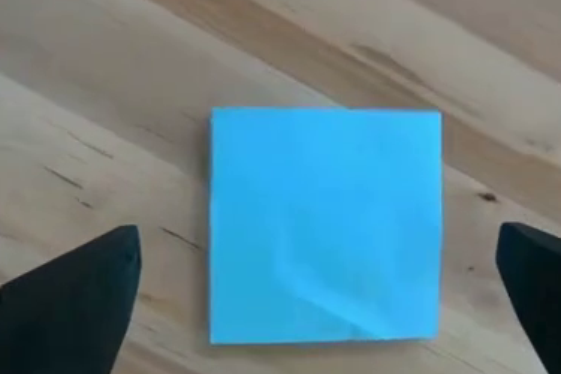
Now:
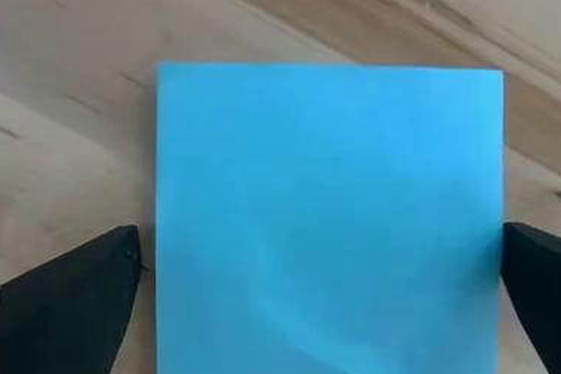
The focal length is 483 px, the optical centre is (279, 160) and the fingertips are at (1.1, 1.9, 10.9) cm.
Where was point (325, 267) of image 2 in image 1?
[324, 245]
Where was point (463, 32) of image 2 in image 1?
[415, 85]
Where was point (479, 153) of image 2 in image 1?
[424, 168]
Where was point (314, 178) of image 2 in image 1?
[316, 185]
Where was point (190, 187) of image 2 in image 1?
[233, 191]
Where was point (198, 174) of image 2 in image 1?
[238, 182]
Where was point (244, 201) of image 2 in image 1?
[270, 200]
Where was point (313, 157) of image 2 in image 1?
[315, 171]
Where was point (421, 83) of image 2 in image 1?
[386, 121]
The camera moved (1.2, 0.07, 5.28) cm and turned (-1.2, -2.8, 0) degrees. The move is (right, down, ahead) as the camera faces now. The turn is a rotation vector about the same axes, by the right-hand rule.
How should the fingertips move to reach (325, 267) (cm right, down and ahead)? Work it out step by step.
Match in image 1: (324, 245)
Lens distortion: small
With the camera's turn undone = (324, 245) rotated by (1.2, 2.8, 0) degrees = (348, 235)
Shift in y = 235 - 267 = -32 px
Pixels from centre = 235 - 160 = 75 px
Depth = (focal length * move down - pixels from centre * move ahead) / shift = (483 * 0.07 - 75 * 5.28) / (-32) = (33.81 - 396) / (-32) = -362.19 / (-32) = 11.3 cm
Right of the camera = (x - centre x) * depth / focal length = (325 - 279) * 11.3 / 483 = 1.1 cm
Down from the camera = (y - centre y) * depth / focal length = (267 - 160) * 11.3 / 483 = 2.5 cm
Offset = (right, down, depth) - fingertips = (1.1, 2.5, 11.3) - (1.1, 1.9, 10.9) = (0.0, 0.6, 0.4) cm
Would closing now pinch that exact spot? yes
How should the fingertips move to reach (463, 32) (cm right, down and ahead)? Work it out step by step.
Match in image 1: (415, 85)
Lens distortion: small
With the camera's turn undone = (415, 85) rotated by (1.2, 2.8, 0) degrees = (441, 73)
Shift in y = 73 - 32 = 41 px
Pixels from centre = 73 - 160 = -87 px
Depth = (focal length * move down - pixels from centre * move ahead) / shift = (483 * 0.07 - (-87) * 5.28) / 41 = (33.81 - (-459.36)) / 41 = 493.17 / 41 = 12.0 cm
Right of the camera = (x - centre x) * depth / focal length = (463 - 279) * 12.0 / 483 = 4.6 cm
Down from the camera = (y - centre y) * depth / focal length = (32 - 160) * 12.0 / 483 = -3.2 cm
Offset = (right, down, depth) - fingertips = (4.6, -3.2, 12.0) - (1.1, 1.9, 10.9) = (3.5, -5.1, 1.1) cm
Would closing now pinch that exact spot? no
